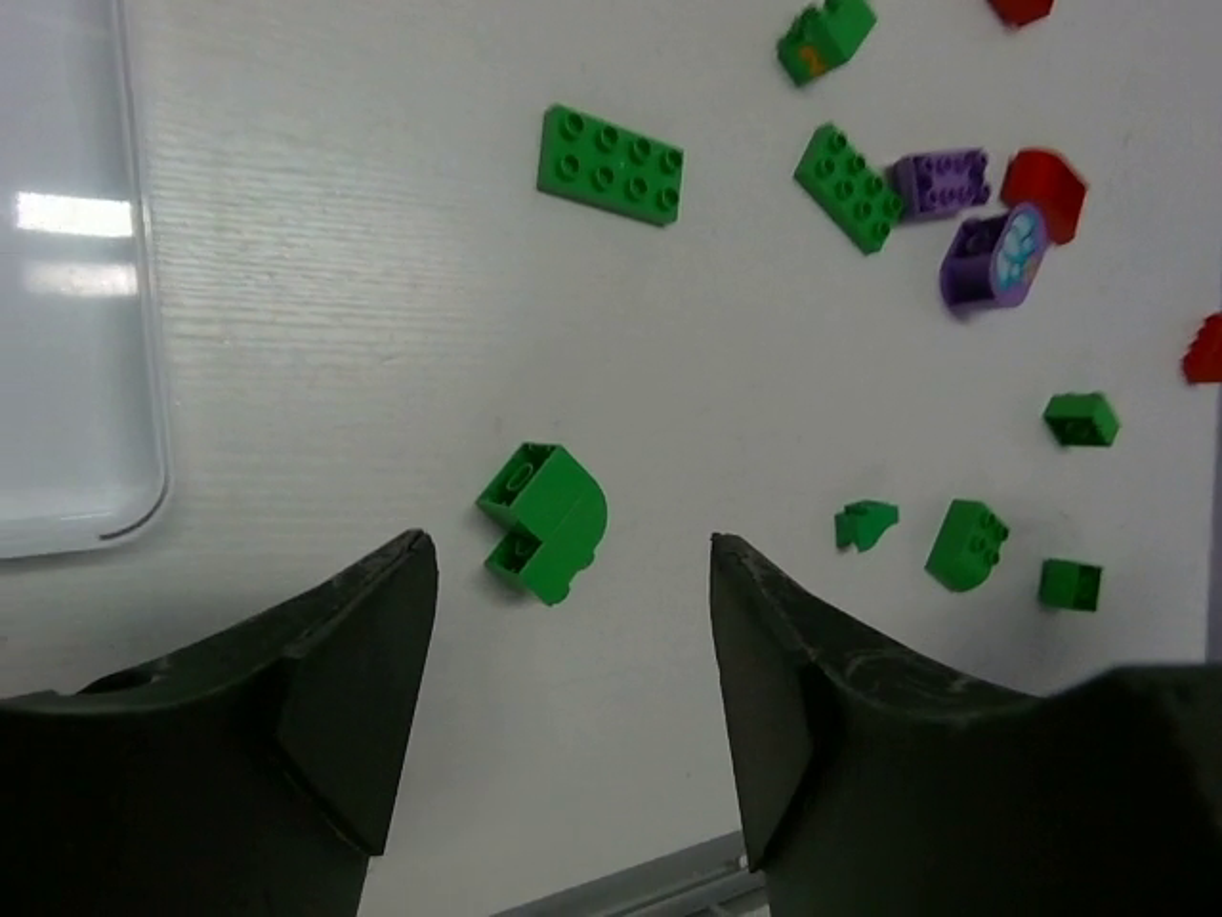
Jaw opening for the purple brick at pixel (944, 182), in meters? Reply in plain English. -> For the purple brick at pixel (944, 182), the width is 0.032 m.
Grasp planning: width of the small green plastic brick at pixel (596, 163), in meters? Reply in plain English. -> Measured across, the small green plastic brick at pixel (596, 163) comes to 0.033 m.
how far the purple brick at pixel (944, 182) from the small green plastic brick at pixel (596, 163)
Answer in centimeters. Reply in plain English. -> The purple brick at pixel (944, 182) and the small green plastic brick at pixel (596, 163) are 21.1 cm apart.
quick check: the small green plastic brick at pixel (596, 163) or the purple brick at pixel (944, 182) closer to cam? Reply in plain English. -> Between the small green plastic brick at pixel (596, 163) and the purple brick at pixel (944, 182), the one that comes first in depth is the small green plastic brick.
